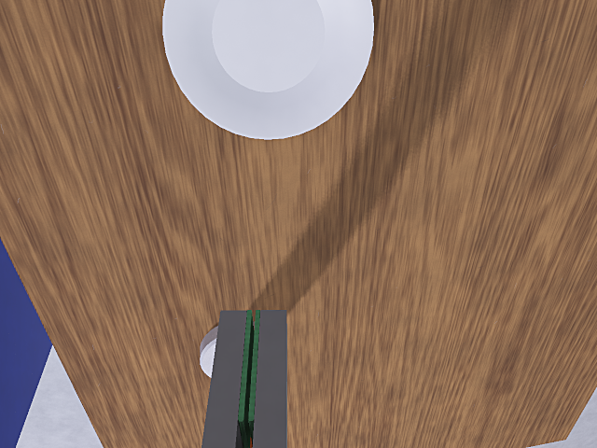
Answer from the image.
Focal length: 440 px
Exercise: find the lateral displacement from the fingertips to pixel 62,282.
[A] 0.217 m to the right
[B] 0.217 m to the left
B
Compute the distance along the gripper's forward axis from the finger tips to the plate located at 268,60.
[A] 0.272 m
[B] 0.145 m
A
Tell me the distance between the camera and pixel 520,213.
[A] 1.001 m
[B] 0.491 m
B
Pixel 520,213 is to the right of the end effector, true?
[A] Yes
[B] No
A
